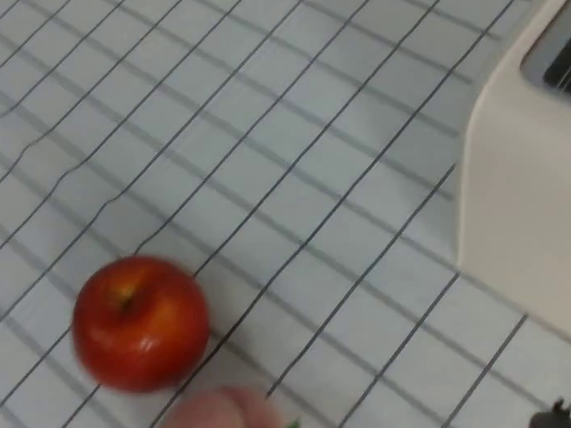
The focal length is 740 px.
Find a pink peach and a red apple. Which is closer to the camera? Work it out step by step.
Pink peach: pixel (223, 422), depth ≈ 39.2 cm
Red apple: pixel (140, 312), depth ≈ 43.2 cm
Comparison: 39.2 < 43.2
Closer: pink peach
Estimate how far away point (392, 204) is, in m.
0.507
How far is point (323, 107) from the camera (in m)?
0.566
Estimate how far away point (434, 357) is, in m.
0.449
